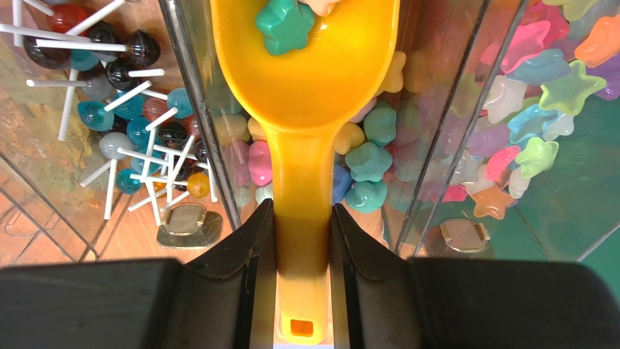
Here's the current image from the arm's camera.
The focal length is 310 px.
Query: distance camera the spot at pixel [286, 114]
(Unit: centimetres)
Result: 10.3
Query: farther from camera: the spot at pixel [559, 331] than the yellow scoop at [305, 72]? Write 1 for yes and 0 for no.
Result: 0
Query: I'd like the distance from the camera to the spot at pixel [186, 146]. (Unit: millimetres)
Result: 176
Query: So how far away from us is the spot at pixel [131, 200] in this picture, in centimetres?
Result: 21.9
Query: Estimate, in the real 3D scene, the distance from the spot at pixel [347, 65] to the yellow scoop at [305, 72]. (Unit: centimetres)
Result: 1.4
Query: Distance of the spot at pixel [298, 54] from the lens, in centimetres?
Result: 10.6
